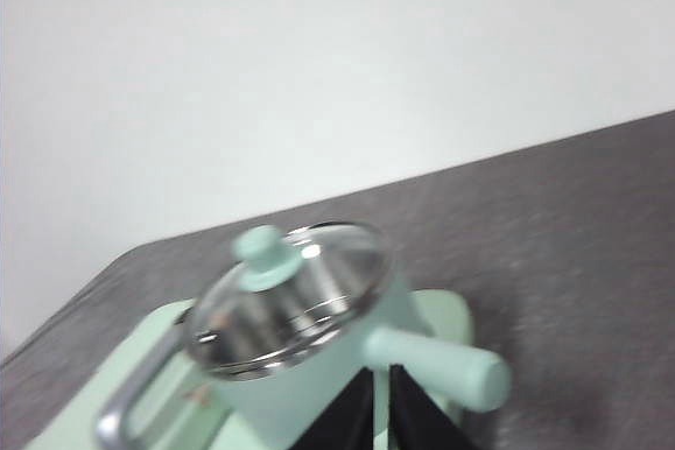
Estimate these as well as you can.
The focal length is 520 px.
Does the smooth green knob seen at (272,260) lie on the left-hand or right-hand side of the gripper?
left
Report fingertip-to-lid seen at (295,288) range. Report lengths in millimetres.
233 millimeters
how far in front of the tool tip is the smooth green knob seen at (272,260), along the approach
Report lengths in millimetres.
208 millimeters
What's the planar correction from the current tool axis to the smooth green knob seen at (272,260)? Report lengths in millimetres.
left by 69 millimeters, down by 50 millimeters
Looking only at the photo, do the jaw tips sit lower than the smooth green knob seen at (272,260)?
yes
